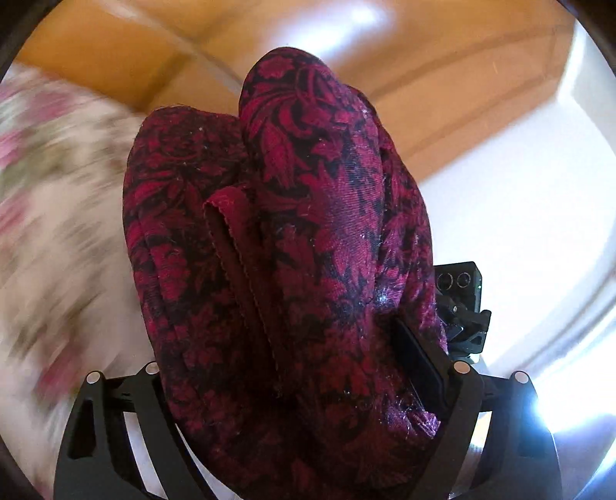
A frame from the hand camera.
Operator: Quick one: depth of the spot at column 454, row 102? (Unit: centimetres)
Robot: 58.3
Operator: How far is the spot at column 455, row 192 located from the spot at column 374, row 95? (Unit: centimetres)
Robot: 75.4
Operator: How far does the spot at column 475, row 305 sit from the spot at column 454, row 102? (Unit: centimetres)
Robot: 79.7
Operator: How far away from the viewer does the spot at column 475, row 305 sit? (Unit: centimetres)
Robot: 18.1
